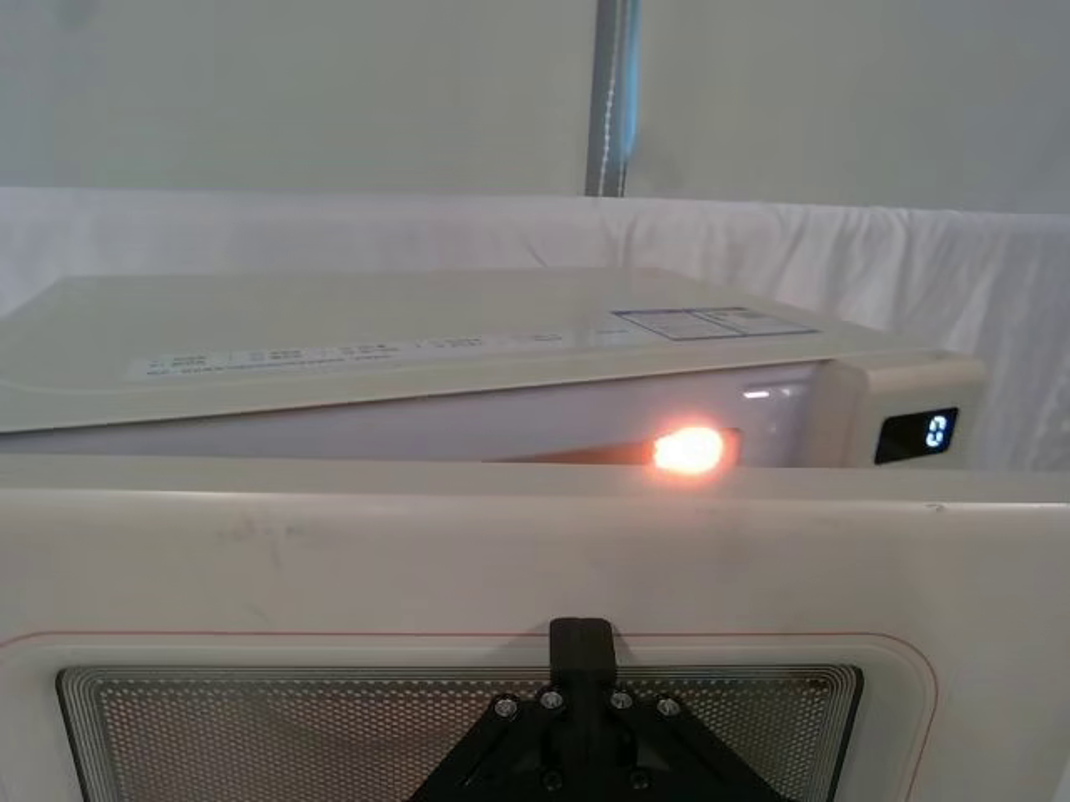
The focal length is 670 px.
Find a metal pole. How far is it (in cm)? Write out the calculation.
Pixel: (612, 92)
Edge pixels: (590, 96), (637, 100)
Apparent span = sqrt((637 - 590)^2 + (100 - 96)^2) = 47 px
Physical span ≈ 6.0 cm
Distance = focal length * physical span / apparent span = 670 * 6.0 / 47 = 85.5 cm
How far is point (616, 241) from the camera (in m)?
0.607
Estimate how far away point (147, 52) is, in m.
0.636
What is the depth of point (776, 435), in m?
0.297
